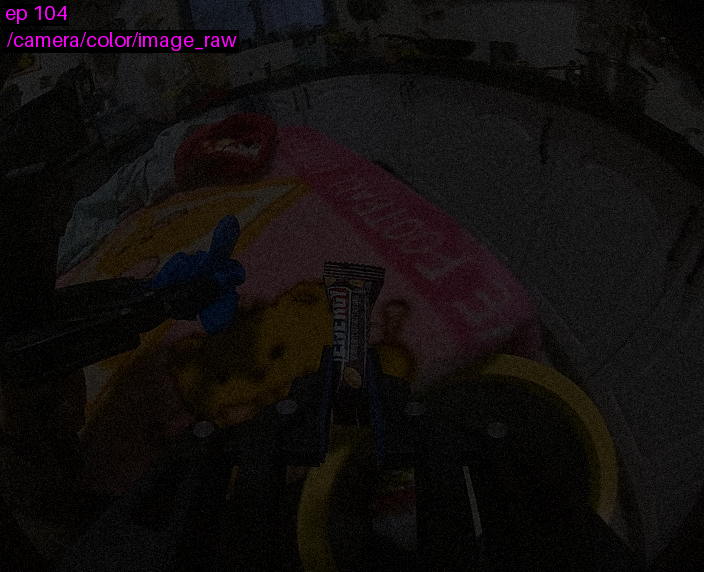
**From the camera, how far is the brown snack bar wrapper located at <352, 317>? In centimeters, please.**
about 12.1 cm

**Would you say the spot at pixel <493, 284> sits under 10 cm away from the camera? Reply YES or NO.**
NO

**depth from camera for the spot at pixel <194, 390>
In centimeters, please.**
about 16.9 cm

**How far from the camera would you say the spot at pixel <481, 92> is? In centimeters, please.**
about 57.1 cm

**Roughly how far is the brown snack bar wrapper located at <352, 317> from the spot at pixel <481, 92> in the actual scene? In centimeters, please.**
about 84.2 cm

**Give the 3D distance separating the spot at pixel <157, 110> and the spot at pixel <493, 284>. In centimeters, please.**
about 212.7 cm

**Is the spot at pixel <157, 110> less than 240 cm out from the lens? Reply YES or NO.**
YES

